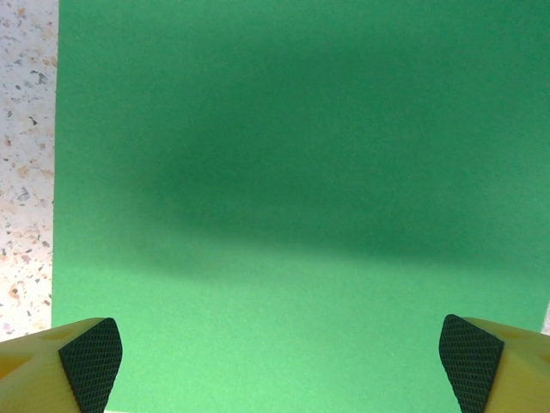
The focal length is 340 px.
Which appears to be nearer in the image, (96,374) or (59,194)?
(96,374)

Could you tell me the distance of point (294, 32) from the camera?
11.6cm

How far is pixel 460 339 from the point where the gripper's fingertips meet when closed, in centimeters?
4.6

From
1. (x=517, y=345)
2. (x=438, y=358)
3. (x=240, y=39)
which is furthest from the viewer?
(x=438, y=358)

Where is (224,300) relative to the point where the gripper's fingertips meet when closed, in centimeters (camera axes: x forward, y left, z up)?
(3.9, 2.2, -0.1)

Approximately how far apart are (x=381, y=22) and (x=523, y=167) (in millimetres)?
75

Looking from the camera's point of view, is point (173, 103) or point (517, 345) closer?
point (517, 345)

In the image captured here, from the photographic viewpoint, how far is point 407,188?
12.5cm

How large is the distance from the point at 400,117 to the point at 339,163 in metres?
0.027

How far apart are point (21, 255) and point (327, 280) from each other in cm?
11.8

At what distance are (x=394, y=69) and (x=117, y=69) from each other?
0.321 feet

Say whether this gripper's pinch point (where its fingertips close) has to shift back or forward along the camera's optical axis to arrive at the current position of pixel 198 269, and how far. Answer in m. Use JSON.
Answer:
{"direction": "forward", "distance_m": 0.037}

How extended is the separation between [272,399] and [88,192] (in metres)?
0.111

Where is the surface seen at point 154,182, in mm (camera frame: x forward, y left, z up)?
(124, 45, 10)

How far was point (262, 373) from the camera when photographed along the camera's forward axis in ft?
0.451

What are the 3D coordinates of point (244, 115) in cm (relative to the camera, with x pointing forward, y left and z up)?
(12.0, 1.1, 3.4)

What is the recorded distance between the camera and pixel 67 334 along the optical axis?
0.079m

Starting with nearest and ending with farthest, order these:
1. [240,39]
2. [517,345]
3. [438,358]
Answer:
[517,345], [240,39], [438,358]

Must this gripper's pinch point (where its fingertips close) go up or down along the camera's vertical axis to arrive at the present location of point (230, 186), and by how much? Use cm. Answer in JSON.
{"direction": "up", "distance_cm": 4.3}

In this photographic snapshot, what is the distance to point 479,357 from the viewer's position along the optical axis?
0.076 metres

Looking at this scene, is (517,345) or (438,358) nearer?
(517,345)

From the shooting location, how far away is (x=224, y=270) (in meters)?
0.130

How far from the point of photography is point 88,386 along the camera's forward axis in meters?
0.079

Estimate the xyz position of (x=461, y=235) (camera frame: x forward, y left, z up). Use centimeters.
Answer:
(12.8, -7.1, -1.0)

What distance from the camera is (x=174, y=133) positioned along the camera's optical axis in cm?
12.1

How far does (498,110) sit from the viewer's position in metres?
0.121
